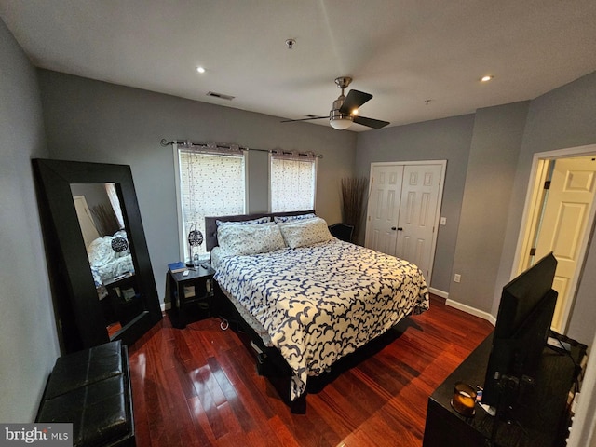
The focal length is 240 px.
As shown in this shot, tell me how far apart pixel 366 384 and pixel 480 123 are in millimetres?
3106

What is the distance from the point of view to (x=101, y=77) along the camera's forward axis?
222cm

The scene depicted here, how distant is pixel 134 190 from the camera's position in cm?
251

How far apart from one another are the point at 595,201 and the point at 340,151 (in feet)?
10.3

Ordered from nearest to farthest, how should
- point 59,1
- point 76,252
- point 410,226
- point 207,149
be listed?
point 59,1, point 76,252, point 207,149, point 410,226

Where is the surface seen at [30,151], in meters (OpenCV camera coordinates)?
(-1.88, -0.51, 1.70)

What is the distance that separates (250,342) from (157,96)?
2786 mm

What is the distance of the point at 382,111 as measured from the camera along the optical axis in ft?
10.1

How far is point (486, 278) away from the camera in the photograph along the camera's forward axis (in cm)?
298

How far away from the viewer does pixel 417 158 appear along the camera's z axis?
3.68 metres

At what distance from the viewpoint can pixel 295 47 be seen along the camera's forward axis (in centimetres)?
164

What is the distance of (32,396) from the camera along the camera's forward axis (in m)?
1.24

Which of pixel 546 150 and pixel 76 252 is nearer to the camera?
pixel 76 252

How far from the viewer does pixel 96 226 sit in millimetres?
2125

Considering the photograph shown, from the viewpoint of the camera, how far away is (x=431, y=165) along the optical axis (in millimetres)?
3525

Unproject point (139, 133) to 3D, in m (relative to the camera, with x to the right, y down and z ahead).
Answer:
(-1.68, -0.95, 2.55)

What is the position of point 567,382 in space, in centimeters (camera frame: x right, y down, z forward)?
(137, 81, 123)

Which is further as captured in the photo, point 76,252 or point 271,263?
point 271,263

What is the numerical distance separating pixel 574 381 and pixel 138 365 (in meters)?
3.00

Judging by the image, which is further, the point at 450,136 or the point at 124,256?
the point at 450,136

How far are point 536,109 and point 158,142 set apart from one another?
3949 millimetres

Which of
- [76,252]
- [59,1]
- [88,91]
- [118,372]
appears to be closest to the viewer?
[59,1]

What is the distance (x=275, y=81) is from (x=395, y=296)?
7.59 feet
